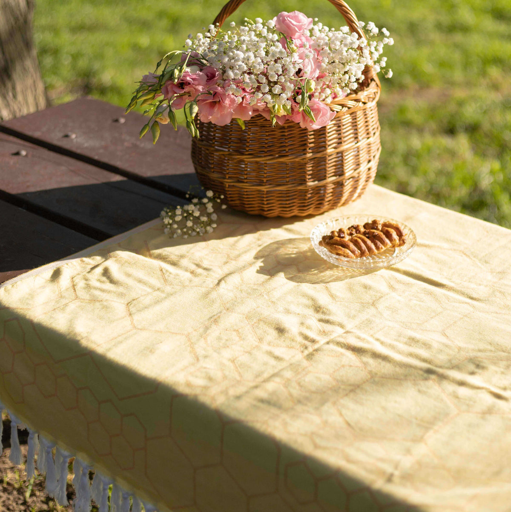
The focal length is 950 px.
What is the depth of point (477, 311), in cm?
139.5
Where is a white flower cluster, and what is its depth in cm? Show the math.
Pixel: (290, 61)
Edges: (187, 50), (384, 62)
Apparent size = √((384 - 187)² + (62 - 50)²) = 197 px
Real size ≈ 30.6 cm
Distance from the camera = focal length · real size / apparent size = 950 · 30.6 / 197 = 147.6 cm
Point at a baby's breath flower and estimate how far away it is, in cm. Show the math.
Pixel: (191, 217)
Edges: (164, 229), (225, 205)
Apparent size = √((225 - 164)² + (229 - 205)²) = 66 px
Real size ≈ 11.3 cm
Distance from the camera = focal length · real size / apparent size = 950 · 11.3 / 66 = 162.7 cm
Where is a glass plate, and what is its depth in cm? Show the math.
Pixel: (366, 260)
Edges: (310, 237), (412, 248)
Apparent size = √((412 - 310)² + (248 - 237)²) = 103 px
Real size ≈ 16.6 cm
Distance from the camera = focal length · real size / apparent size = 950 · 16.6 / 103 = 153.1 cm
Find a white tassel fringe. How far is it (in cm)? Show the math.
Pixel: (48, 466)
Edges: (43, 437), (53, 497)
Apparent size = √((53 - 43)² + (497 - 437)²) = 61 px
Real size ≈ 9.0 cm
Distance from the camera = focal length · real size / apparent size = 950 · 9.0 / 61 = 140.2 cm
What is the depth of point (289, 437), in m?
1.17
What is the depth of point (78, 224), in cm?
168.9
